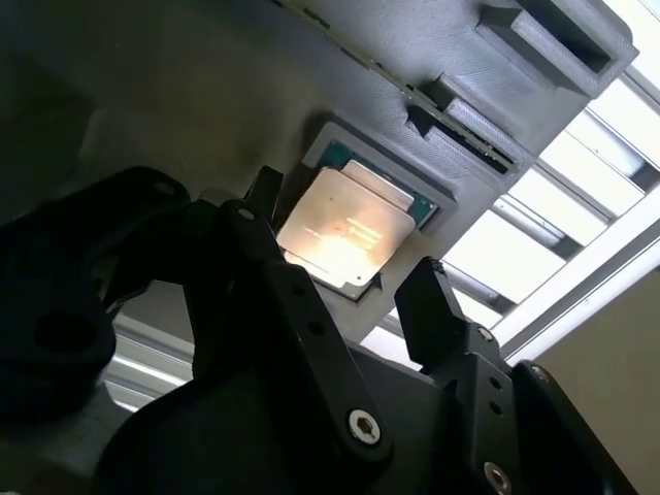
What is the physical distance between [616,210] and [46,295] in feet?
0.66

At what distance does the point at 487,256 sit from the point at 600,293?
0.205 feet

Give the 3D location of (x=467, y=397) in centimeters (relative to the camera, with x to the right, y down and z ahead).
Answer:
(2.9, 3.1, 8.4)

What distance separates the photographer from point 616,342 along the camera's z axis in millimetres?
237

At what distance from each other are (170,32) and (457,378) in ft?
0.43

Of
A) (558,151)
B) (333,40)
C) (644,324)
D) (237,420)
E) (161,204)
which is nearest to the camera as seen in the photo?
(237,420)

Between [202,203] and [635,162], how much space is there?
0.17 meters

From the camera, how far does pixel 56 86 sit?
138 millimetres

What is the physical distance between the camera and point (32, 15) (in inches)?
5.00

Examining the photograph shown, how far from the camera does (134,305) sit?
0.19 m

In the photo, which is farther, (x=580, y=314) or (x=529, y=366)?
(x=580, y=314)

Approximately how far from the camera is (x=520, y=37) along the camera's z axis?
11.2 centimetres

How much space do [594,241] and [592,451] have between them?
122 millimetres

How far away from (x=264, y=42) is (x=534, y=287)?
160mm

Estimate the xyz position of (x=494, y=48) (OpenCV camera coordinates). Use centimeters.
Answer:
(5.4, -6.4, 13.1)

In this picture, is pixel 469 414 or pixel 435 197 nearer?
pixel 469 414

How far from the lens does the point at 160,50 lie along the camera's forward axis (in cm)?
13.2

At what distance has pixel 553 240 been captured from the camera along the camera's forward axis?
0.594 ft

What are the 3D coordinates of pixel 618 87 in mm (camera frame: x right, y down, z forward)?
(104, -57, 145)

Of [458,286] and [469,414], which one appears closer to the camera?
[469,414]

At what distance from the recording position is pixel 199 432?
0.195 ft

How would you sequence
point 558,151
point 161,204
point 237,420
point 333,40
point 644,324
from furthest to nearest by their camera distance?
point 644,324 → point 558,151 → point 333,40 → point 161,204 → point 237,420

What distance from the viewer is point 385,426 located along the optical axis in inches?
2.56
